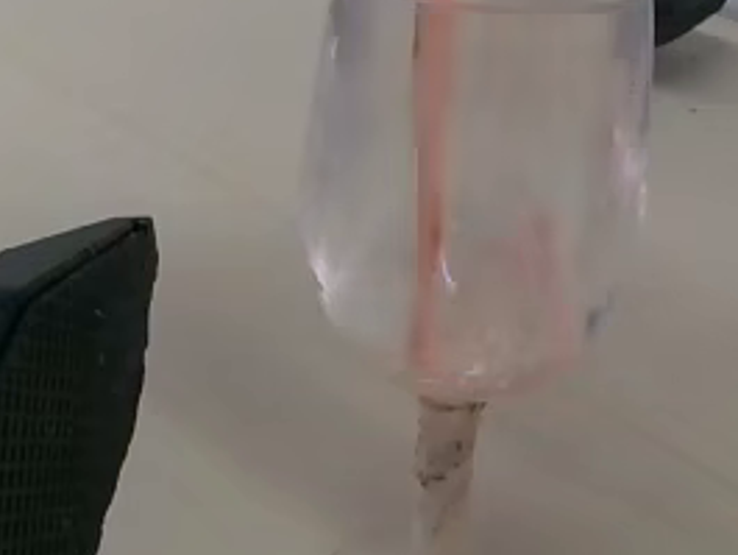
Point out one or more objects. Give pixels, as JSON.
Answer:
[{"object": "wine glass", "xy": [480, 207]}]

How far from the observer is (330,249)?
20.3 centimetres

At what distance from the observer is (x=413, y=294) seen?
0.197m

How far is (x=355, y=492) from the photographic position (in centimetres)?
31.5

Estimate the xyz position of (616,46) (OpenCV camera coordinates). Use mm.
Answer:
(42, -39, 179)

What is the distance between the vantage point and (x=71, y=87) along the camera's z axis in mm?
535

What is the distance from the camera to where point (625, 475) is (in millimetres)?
323

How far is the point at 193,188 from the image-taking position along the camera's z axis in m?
0.457

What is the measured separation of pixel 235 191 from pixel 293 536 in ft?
0.625

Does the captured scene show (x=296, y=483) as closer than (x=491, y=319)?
No

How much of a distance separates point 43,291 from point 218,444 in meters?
0.256

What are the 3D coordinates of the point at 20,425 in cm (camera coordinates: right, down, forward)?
(-2.3, 0.9, 7.4)

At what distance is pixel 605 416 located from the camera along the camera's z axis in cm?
34.5

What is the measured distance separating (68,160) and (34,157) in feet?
0.049

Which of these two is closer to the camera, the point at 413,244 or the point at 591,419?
the point at 413,244

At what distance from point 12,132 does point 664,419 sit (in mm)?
312

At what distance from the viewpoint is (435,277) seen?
0.195 meters
